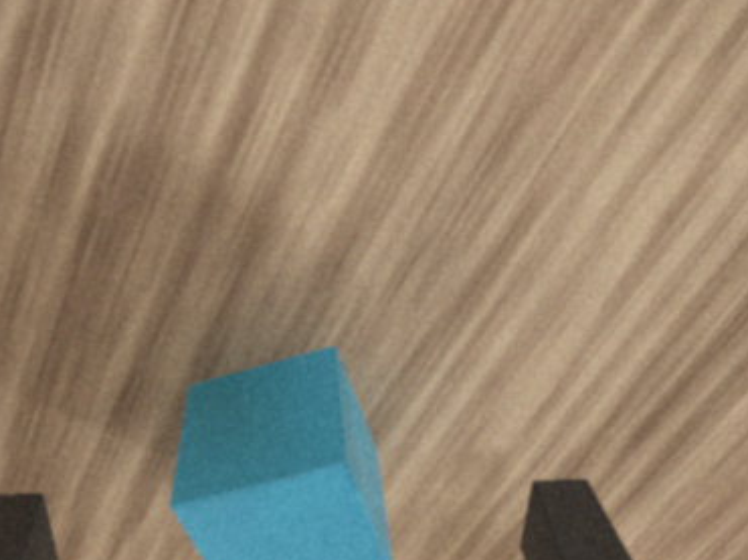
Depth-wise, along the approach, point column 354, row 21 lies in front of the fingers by 2.1 centimeters.
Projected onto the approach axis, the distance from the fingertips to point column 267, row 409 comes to 1.1 centimeters.
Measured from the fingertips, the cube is 1.5 centimeters away.
